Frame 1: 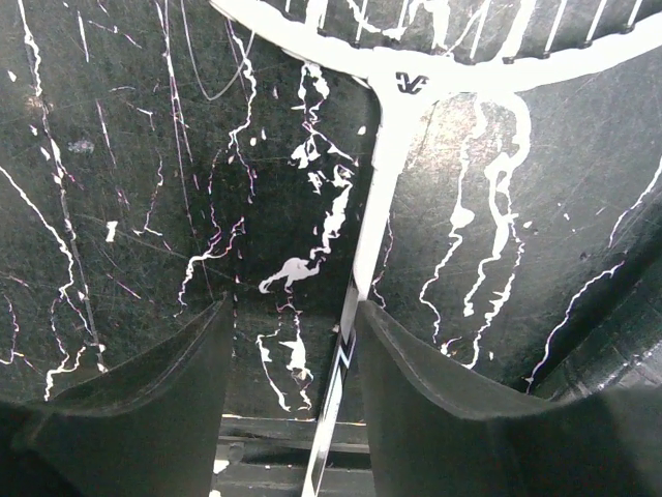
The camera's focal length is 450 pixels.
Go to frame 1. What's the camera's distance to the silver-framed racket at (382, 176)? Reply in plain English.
Roughly 0.137m.
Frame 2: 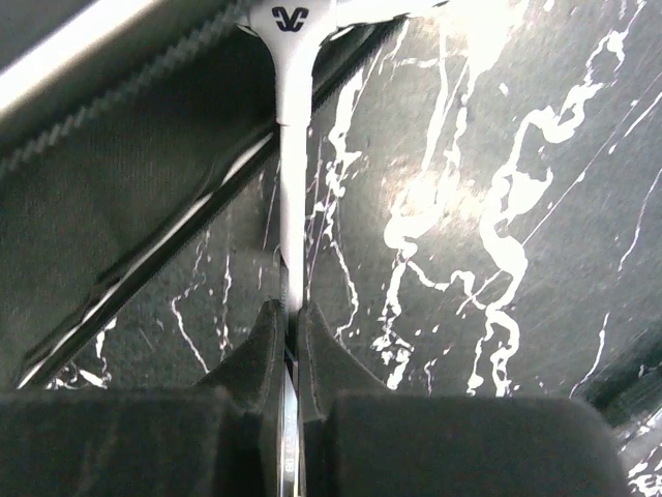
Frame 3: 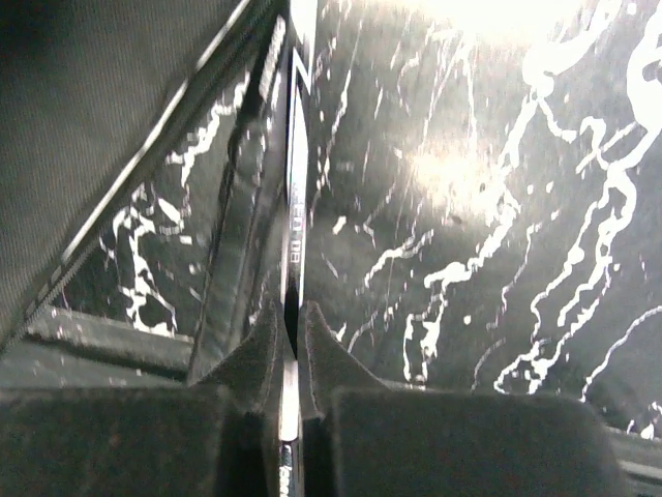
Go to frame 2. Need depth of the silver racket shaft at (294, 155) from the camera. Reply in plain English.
0.123m or so.
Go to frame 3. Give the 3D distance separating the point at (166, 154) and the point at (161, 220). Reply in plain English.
Looks like 0.040m.
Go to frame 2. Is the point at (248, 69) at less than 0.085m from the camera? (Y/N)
N
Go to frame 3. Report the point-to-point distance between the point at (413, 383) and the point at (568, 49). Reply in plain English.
About 0.181m apart.
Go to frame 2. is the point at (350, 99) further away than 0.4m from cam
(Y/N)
N
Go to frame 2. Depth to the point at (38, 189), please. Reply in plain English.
Close to 0.179m.
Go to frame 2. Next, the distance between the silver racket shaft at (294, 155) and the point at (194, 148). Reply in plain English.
Just about 0.070m.
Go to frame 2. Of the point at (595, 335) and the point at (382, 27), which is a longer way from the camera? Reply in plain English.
That would be the point at (595, 335).
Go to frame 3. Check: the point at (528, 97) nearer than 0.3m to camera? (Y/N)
Y
